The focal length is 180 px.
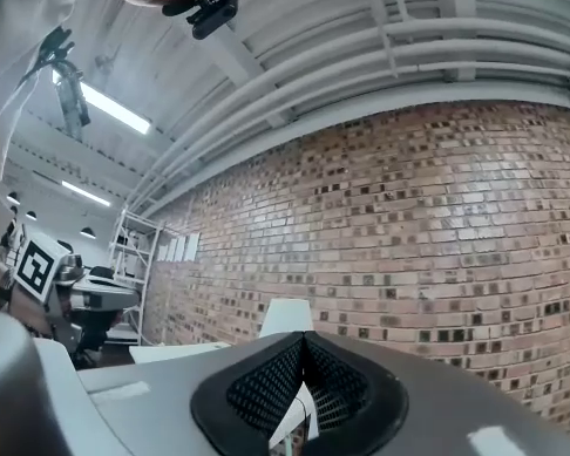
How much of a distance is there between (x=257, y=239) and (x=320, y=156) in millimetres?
732

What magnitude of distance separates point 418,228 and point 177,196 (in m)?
3.03

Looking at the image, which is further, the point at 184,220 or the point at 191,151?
the point at 184,220

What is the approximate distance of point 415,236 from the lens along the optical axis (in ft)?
2.22

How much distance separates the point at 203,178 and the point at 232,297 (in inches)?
66.16

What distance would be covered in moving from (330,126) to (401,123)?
21.08 inches

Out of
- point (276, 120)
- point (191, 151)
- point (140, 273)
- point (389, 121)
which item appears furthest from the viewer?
point (140, 273)

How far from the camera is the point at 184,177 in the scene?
268.5 cm

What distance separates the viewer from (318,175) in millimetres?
1138

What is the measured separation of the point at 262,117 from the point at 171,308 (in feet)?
6.73

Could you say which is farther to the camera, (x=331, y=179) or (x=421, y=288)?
(x=331, y=179)

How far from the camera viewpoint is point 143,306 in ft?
6.96

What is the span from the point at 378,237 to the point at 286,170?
0.85 metres

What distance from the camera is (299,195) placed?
3.802 ft

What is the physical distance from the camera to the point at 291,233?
1.08m

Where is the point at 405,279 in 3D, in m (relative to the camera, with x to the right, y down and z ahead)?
(0.516, 0.217, 0.639)

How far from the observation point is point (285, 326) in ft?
1.79

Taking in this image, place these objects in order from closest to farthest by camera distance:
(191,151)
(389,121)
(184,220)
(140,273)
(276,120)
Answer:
(389,121) → (276,120) → (191,151) → (184,220) → (140,273)

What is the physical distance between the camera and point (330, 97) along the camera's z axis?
1.44 metres

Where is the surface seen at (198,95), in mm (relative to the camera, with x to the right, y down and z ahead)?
(-981, -1479, 1673)

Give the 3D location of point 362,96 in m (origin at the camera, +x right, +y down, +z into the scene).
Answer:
(0.613, -1.110, 1.218)

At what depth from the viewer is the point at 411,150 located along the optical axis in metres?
0.83

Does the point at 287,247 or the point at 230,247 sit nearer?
the point at 287,247
